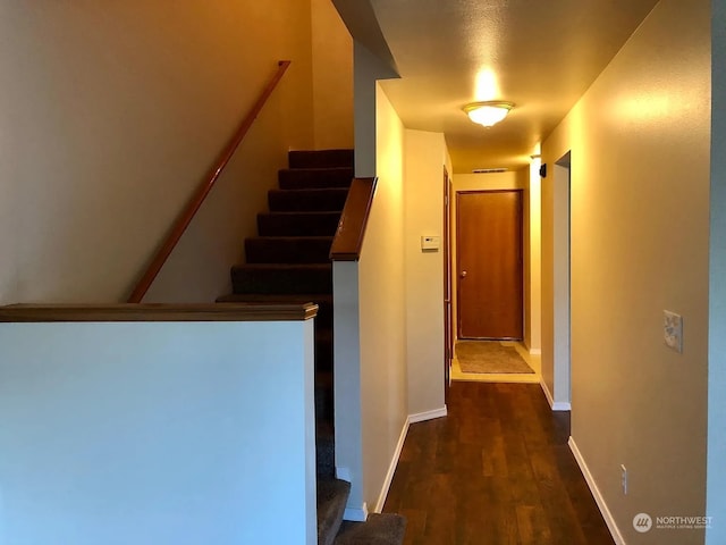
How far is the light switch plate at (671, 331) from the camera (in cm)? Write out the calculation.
Edges: (673, 312), (673, 349)
Physical size ≈ 11.8 cm
Apparent size = 349 − 312 = 37 px
Focal length ≈ 540 px
Distance from the camera = focal length × physical size ÷ apparent size = 540 × 11.8 ÷ 37 = 172.2 cm
